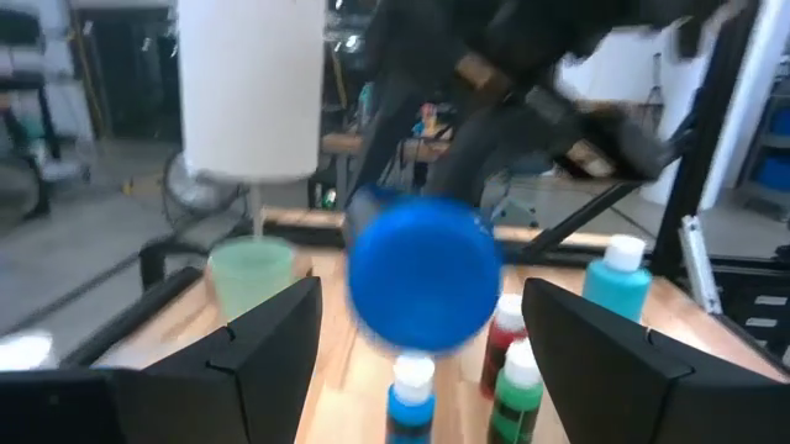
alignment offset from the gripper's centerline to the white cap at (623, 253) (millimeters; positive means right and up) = [+182, -82]
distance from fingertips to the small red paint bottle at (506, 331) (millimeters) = 273
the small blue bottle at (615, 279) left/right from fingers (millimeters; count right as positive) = +172
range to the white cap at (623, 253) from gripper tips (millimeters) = 293
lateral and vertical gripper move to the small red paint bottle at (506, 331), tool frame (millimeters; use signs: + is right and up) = [+86, -155]
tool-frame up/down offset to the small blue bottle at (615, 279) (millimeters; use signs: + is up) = -101
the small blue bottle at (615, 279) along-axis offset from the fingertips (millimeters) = 203
